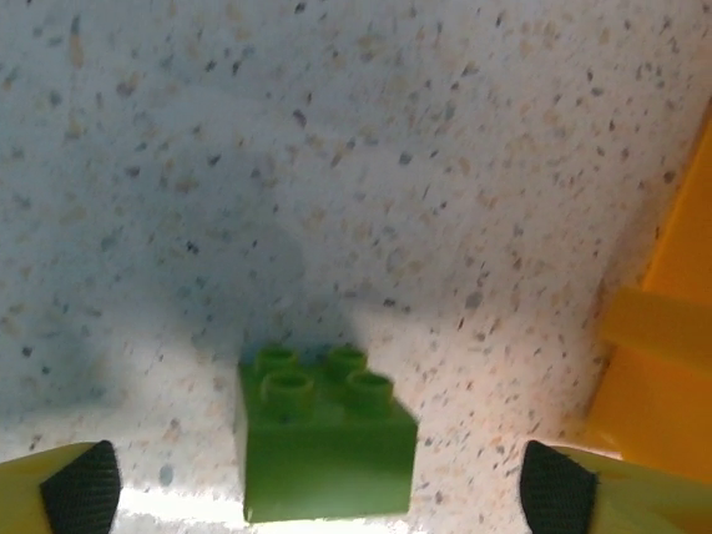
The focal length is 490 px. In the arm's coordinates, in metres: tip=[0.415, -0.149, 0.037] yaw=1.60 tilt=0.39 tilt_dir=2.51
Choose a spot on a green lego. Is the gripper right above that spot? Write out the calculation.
Green lego: pixel (324, 442)
Where the gripper would land: (319, 469)
Offset right in the image ≈ 0.000 m
Offset up in the image ≈ 0.009 m
Image right, in the arm's axes = (cos(yaw), sin(yaw)) = (cos(1.60), sin(1.60)) = (-0.029, 1.000)
Image up, in the arm's axes = (-sin(yaw), cos(yaw)) = (-1.000, -0.029)
Move = offset right · image right + offset up · image up = 0.000 · (-0.029, 1.000) + 0.009 · (-1.000, -0.029) = (-0.009, 0.000) m
Goal = tip + move = (0.415, -0.149) + (-0.009, 0.000) = (0.406, -0.149) m
Length of the move = √((-0.009)² + 0.000²) = 0.009 m
Lined up (within 0.02 m)? 0.009 < 0.02, so yes
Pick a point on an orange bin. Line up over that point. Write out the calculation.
Orange bin: pixel (663, 353)
Where the gripper would land: (319, 469)
Offset right in the image ≈ 0.083 m
Offset up in the image ≈ 0.016 m
Image right, in the arm's axes = (cos(yaw), sin(yaw)) = (cos(1.60), sin(1.60)) = (-0.029, 1.000)
Image up, in the arm's axes = (-sin(yaw), cos(yaw)) = (-1.000, -0.029)
Move = offset right · image right + offset up · image up = 0.083 · (-0.029, 1.000) + 0.016 · (-1.000, -0.029) = (-0.018, 0.083) m
Goal = tip + move = (0.415, -0.149) + (-0.018, 0.083) = (0.397, -0.066) m
Length of the move = √((-0.018)² + 0.083²) = 0.085 m
Already lined up (within 0.02 m)? 0.085 ≥ 0.02, so no
